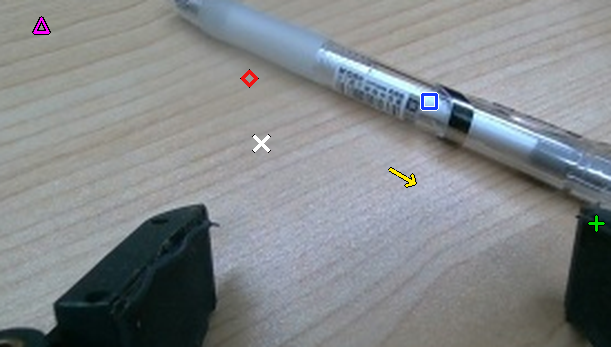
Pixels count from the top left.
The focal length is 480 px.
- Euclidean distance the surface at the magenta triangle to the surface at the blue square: 12.0 centimetres
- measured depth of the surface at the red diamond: 14.0 centimetres
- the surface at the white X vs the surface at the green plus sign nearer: The surface at the green plus sign
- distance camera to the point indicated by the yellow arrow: 11.9 centimetres
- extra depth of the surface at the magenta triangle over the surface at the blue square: 3.6 centimetres
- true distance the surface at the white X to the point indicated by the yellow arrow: 4.1 centimetres
